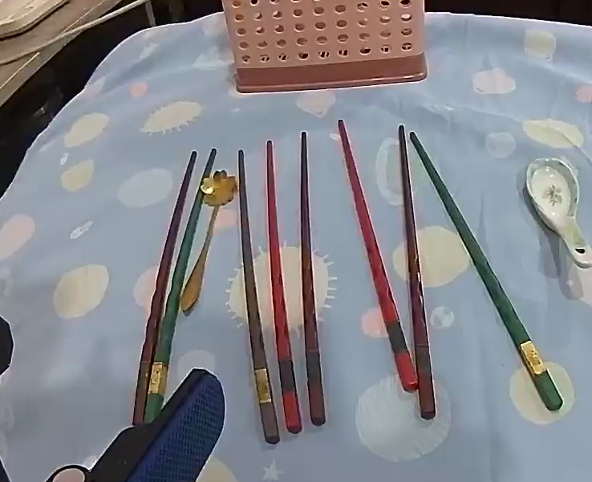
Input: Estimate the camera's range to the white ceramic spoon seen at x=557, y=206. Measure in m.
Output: Approximately 0.299 m.
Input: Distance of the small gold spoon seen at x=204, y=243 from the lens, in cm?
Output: Approximately 34.0 cm.
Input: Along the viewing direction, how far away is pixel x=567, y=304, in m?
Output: Approximately 0.249 m.
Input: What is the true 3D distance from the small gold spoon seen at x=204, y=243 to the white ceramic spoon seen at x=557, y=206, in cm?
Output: Approximately 24.2 cm.
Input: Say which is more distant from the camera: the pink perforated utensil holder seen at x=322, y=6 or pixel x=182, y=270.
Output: The pink perforated utensil holder seen at x=322, y=6.
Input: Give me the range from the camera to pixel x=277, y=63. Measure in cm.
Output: Approximately 45.0 cm.
